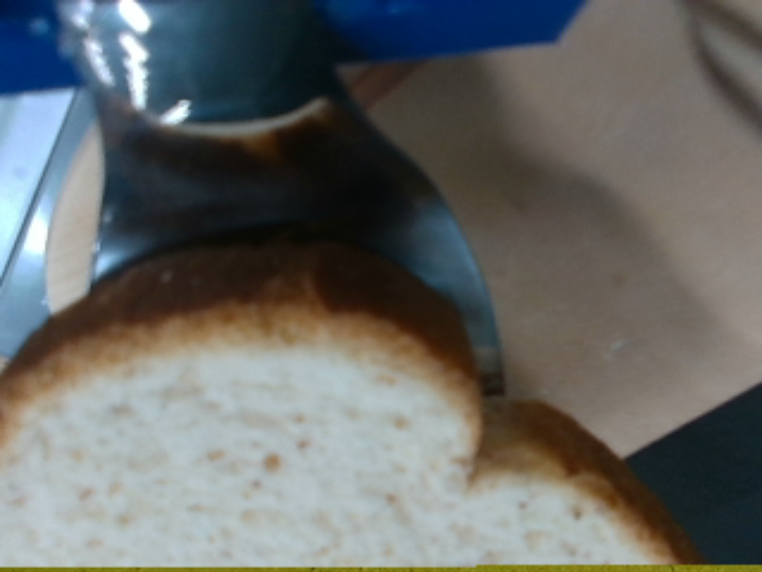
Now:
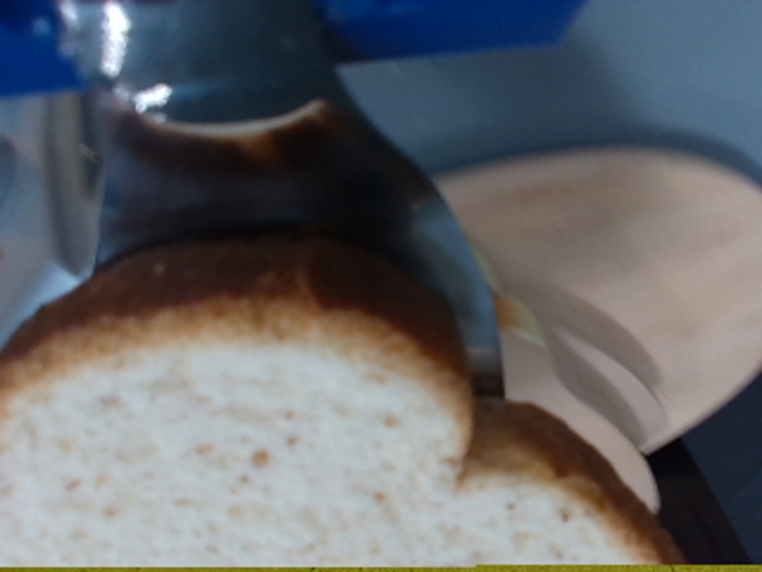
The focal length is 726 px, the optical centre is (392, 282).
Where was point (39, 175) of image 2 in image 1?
out of view
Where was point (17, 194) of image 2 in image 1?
out of view
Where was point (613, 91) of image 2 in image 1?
out of view
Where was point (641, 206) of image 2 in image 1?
out of view
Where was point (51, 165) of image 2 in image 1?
out of view
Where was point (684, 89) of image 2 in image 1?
out of view
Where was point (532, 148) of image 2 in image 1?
out of view
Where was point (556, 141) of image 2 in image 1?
out of view
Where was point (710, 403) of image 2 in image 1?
out of view
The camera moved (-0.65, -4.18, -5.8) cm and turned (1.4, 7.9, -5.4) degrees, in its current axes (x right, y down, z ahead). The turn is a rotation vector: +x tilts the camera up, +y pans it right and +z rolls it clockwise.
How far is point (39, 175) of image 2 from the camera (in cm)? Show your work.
Same point in image 1: out of view, so can't triangulate
Estimated depth ≈ 21.6 cm
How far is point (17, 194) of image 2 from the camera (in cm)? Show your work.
Same point in image 1: out of view, so can't triangulate
Estimated depth ≈ 22.3 cm
